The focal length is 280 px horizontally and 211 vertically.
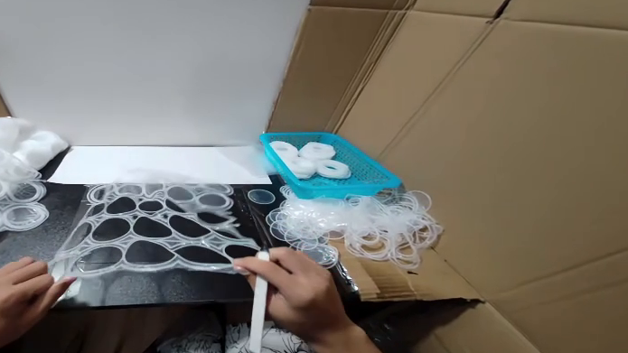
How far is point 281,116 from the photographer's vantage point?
0.705 metres

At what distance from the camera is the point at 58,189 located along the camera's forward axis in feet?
1.327

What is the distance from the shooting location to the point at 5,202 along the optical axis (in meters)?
0.313

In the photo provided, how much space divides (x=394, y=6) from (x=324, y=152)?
375mm

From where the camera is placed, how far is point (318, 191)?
598 millimetres

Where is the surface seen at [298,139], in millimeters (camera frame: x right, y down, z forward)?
(-39, -122, 749)

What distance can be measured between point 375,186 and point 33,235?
0.638m

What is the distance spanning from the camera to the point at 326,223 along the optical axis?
1.743 feet

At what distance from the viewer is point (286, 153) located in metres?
0.693

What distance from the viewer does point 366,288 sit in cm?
47.1

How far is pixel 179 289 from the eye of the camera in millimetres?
351

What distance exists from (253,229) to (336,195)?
0.631 ft

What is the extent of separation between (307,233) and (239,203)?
13.8cm

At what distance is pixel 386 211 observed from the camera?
610 mm

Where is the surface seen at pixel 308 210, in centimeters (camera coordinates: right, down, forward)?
(-1.2, 8.3, 56.2)

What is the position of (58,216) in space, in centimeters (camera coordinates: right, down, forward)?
(-41.1, 9.3, 35.9)
